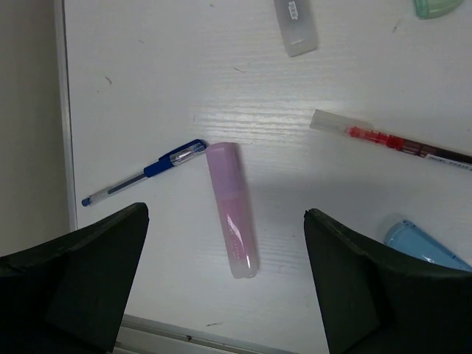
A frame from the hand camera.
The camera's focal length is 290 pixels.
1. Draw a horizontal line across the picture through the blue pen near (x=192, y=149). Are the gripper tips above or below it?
The gripper tips appear below the blue pen near (x=192, y=149) in the picture.
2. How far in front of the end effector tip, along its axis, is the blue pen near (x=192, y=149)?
Something like 98 mm.
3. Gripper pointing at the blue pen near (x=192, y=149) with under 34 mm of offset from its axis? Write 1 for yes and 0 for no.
0
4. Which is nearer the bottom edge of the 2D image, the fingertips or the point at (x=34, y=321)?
The point at (x=34, y=321) is nearer the bottom of the 2D image than the fingertips.
